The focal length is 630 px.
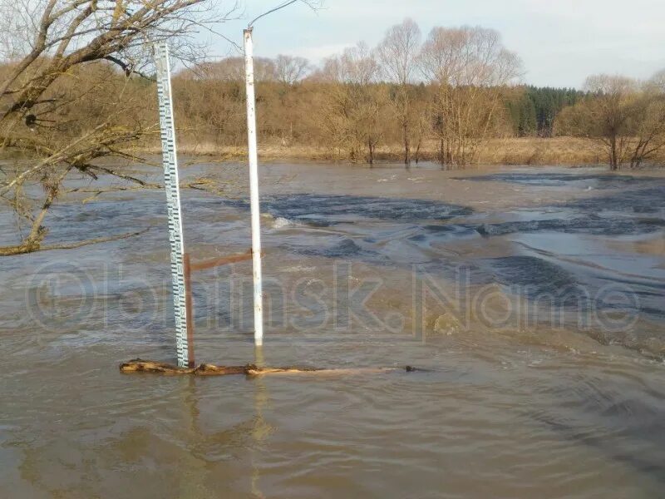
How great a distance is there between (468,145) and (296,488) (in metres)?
41.3

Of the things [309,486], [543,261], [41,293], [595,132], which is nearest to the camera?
[309,486]

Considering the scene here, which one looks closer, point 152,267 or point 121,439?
point 121,439

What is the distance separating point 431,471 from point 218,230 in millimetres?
13387

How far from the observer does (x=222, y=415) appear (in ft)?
17.0

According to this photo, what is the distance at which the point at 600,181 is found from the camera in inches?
1171

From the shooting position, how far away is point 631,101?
35.1 metres

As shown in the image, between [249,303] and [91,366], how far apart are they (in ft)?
9.50

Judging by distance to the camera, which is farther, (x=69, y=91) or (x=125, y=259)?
(x=125, y=259)

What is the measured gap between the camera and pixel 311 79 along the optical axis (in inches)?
2179

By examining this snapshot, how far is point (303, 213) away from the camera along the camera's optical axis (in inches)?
825

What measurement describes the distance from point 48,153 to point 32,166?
1.06 ft

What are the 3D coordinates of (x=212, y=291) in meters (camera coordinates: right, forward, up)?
(-1.88, 9.80, -0.66)

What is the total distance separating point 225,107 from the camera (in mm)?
7180

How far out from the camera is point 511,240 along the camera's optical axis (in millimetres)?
14312

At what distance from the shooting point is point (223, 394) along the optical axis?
5.58 meters

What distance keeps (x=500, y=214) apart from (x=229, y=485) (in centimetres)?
1606

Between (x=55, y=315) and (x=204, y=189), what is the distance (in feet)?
11.5

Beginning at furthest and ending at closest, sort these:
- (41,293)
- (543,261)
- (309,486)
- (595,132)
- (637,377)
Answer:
1. (595,132)
2. (543,261)
3. (41,293)
4. (637,377)
5. (309,486)

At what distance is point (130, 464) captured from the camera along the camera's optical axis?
4438 millimetres

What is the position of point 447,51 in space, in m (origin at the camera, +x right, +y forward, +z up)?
(7.71, 42.03, 13.28)

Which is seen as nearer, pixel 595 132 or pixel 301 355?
pixel 301 355

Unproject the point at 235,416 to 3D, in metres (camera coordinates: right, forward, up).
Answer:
(-0.80, 5.17, -1.37)
